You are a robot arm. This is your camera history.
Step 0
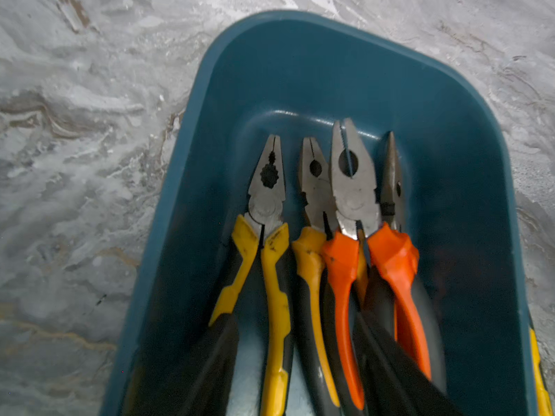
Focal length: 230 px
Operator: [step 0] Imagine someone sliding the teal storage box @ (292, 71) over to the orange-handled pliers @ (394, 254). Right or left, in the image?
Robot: right
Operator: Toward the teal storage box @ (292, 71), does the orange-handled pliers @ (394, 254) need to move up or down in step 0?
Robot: up
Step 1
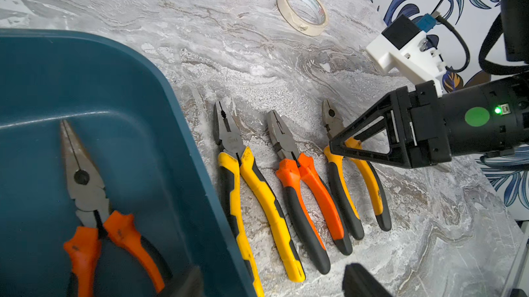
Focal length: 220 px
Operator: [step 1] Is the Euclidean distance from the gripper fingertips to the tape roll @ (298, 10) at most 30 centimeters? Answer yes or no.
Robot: no
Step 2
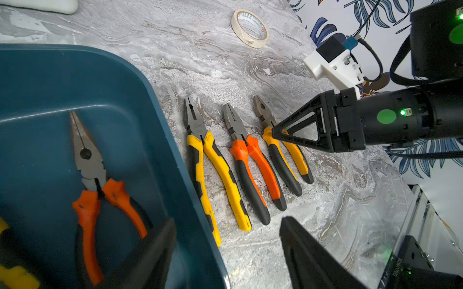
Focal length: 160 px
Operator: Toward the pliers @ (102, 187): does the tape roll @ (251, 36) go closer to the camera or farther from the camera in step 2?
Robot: closer
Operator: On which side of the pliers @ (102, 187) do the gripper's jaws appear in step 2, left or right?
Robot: right
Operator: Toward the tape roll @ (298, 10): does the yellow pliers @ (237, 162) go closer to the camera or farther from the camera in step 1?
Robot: farther
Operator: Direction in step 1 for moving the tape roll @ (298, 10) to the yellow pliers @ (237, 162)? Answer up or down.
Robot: down
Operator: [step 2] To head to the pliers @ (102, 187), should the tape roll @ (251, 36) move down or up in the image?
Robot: down
